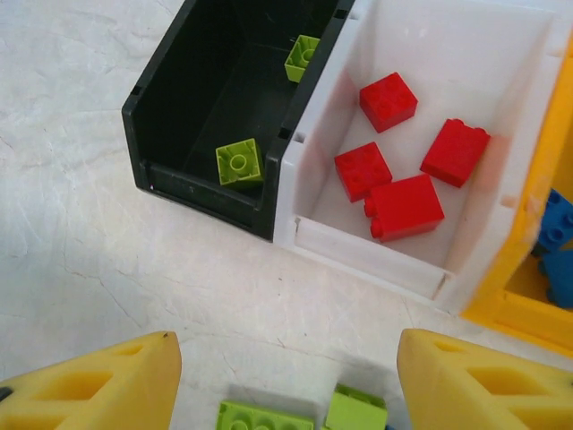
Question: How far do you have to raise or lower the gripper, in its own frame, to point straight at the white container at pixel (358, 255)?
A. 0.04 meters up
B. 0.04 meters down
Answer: B

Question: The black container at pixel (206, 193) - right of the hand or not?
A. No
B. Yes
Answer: A

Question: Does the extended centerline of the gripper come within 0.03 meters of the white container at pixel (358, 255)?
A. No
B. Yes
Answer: A

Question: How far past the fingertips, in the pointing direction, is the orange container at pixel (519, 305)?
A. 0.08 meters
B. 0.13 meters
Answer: A

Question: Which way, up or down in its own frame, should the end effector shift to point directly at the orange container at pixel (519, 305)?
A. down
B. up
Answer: A

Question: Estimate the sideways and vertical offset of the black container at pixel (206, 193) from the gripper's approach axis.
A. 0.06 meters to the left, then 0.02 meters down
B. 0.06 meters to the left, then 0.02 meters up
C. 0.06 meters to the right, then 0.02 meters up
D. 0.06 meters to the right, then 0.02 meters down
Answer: A

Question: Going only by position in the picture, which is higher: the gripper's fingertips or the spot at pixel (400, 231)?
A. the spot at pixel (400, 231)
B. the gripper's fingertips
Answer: A

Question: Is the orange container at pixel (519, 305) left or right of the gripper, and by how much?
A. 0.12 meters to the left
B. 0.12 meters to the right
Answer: B

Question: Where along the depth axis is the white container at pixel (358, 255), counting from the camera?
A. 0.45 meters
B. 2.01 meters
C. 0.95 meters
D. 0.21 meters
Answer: D

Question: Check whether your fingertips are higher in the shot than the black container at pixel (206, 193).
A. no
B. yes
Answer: A

